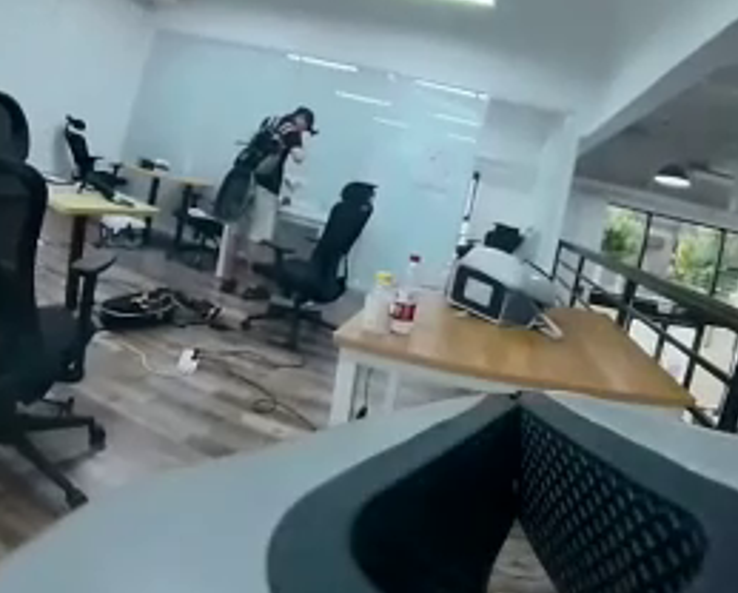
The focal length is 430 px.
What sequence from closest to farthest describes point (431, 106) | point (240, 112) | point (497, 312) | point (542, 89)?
point (497, 312) → point (542, 89) → point (431, 106) → point (240, 112)

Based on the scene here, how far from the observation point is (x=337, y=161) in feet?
15.353

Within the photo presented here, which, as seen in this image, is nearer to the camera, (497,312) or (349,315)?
(497,312)

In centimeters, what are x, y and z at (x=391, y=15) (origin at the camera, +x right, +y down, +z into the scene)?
(8.7, -308.0, 420.6)

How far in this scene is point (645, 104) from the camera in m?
2.382

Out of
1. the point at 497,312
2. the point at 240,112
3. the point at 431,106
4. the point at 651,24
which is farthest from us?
the point at 240,112

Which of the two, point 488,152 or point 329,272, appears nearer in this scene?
point 329,272

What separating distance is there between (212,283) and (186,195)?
4.228 feet

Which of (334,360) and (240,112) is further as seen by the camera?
(240,112)

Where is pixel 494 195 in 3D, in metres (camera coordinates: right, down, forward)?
(1.547, -1.251, 5.194)

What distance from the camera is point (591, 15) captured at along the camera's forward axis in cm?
347.9

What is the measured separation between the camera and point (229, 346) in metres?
2.875

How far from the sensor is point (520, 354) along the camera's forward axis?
1.282 metres

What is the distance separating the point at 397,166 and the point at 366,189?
1.757 m

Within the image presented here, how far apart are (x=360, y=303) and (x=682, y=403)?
354.9cm

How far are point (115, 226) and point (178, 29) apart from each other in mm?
2756

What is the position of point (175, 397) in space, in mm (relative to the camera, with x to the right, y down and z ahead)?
(-932, 500, 2183)

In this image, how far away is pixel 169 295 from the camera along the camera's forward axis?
10.016 ft

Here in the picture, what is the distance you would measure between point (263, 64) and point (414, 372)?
4789mm

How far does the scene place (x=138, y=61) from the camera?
5150 mm

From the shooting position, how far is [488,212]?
5.277 meters

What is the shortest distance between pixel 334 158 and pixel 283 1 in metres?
2.085

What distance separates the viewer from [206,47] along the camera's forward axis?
4.948m
